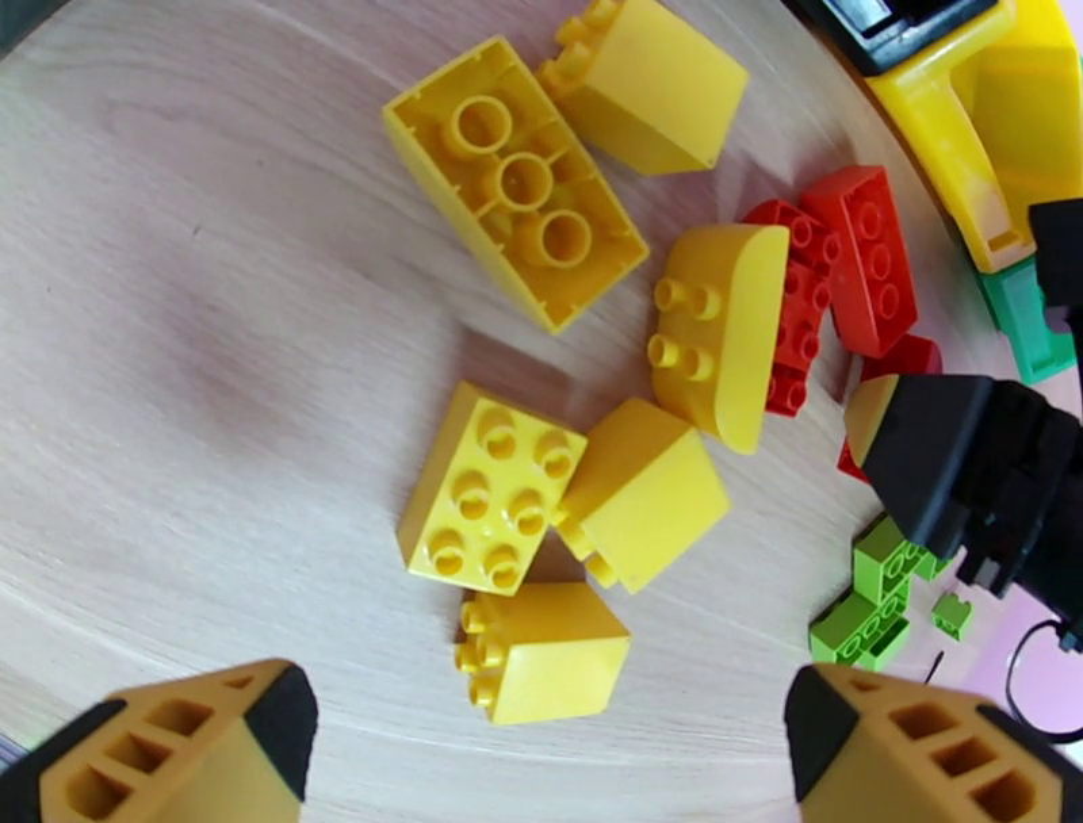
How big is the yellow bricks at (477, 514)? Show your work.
Real size ~ 4.6 cm
Opposite edges: (447, 581), (523, 412)
Apparent size = sqrt((523 - 447)**2 + (581 - 412)**2) = 185 px
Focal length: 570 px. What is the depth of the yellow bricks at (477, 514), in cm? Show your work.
Distance from the camera = focal length * real size / apparent size = 570 * 4.6 / 185 = 14.2 cm
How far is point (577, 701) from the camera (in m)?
0.156
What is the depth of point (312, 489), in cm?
13.9
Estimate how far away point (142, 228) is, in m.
0.103
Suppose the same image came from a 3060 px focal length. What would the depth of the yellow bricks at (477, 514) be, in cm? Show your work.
Distance from the camera = focal length * real size / apparent size = 3060 * 4.6 / 185 = 76.1 cm
